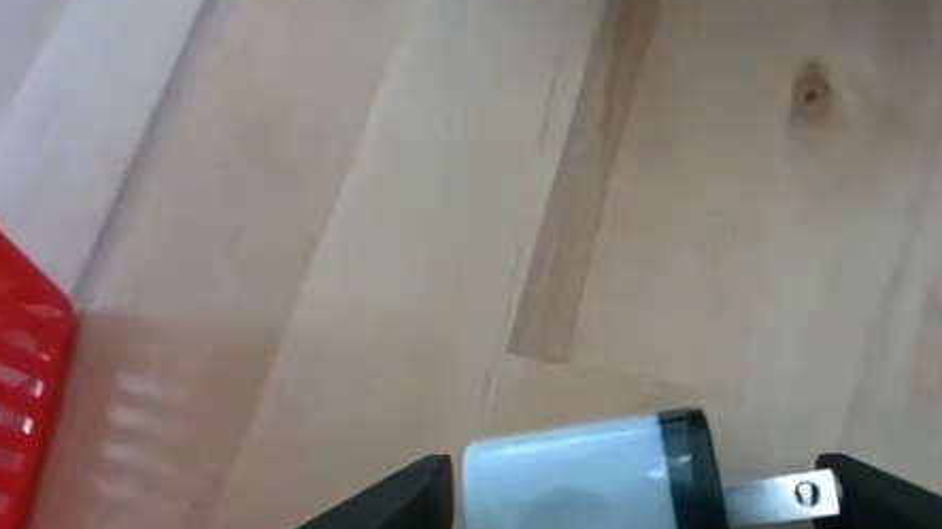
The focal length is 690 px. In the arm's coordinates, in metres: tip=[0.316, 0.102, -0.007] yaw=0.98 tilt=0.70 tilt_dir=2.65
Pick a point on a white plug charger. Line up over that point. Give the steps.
White plug charger: at (581, 527)
Spot straight below the gripper: (639, 478)
Error right in the image ≈ -0.008 m
Error up in the image ≈ -0.010 m
Image right, in the arm's axes = (cos(yaw), sin(yaw)) = (cos(0.98), sin(0.98)) = (0.557, 0.830)
Image up, in the arm's axes = (-sin(yaw), cos(yaw)) = (-0.830, 0.557)
Move = error right × image right + error up × image up = -0.008 × (0.557, 0.830) + (-0.010) × (-0.830, 0.557) = (0.004, -0.012) m
Goal = tip + move = (0.316, 0.102) + (0.004, -0.012) = (0.320, 0.090) m
Distance to move = √(0.004² + (-0.012)²) = 0.013 m
Lined up before the move (within 0.02 m)? 0.013 < 0.02, so yes
